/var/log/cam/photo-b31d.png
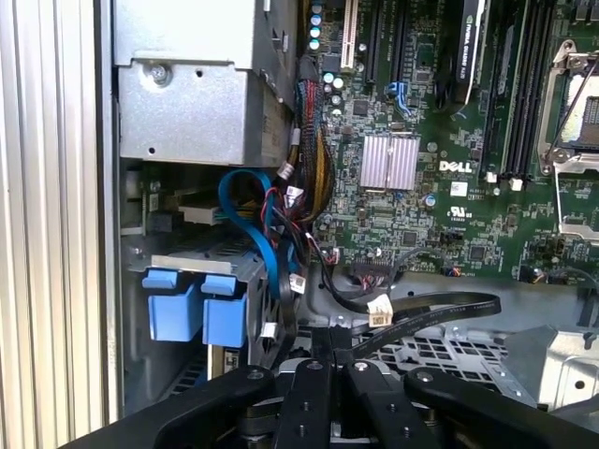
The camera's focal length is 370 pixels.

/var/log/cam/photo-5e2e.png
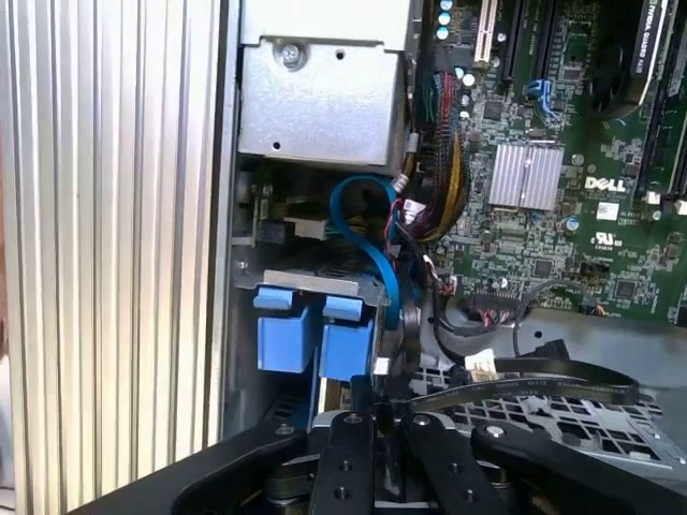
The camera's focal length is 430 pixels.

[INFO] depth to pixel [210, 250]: 181 millimeters
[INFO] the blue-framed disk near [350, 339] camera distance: 192 millimeters
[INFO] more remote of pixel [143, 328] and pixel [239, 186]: pixel [143, 328]
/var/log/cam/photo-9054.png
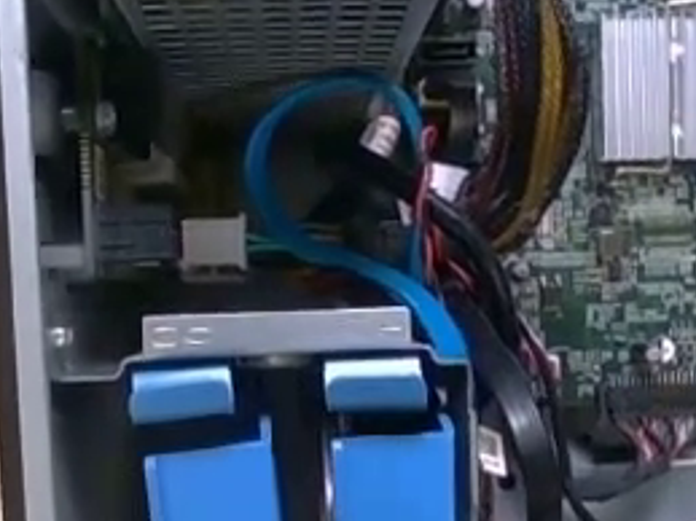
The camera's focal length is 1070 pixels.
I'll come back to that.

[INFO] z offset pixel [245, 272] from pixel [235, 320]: 60 millimeters
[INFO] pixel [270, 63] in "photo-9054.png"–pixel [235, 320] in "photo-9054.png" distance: 65 millimeters
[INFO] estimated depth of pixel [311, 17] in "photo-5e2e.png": 162 millimeters
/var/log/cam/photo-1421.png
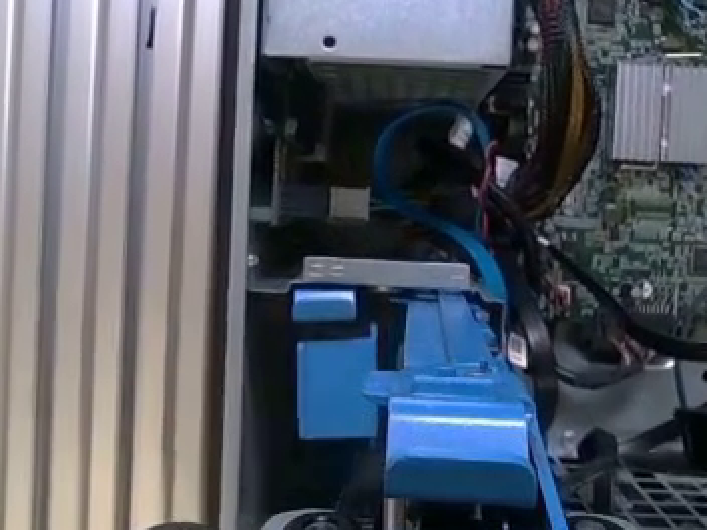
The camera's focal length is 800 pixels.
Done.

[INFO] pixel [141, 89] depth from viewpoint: 365 millimeters
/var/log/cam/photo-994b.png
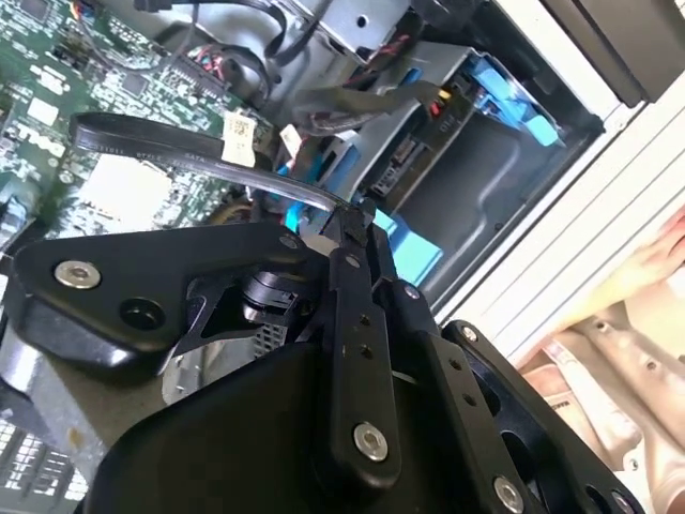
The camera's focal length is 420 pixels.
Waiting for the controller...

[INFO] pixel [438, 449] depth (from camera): 75 millimeters
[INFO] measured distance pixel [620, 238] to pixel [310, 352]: 459 millimeters
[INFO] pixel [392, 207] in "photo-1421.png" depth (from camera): 270 millimeters
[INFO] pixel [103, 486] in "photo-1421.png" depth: 378 millimeters
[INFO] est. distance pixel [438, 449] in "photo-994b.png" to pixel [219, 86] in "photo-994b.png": 259 millimeters
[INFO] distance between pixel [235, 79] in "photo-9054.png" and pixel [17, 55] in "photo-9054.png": 73 millimeters
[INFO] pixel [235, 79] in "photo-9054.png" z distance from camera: 229 millimeters
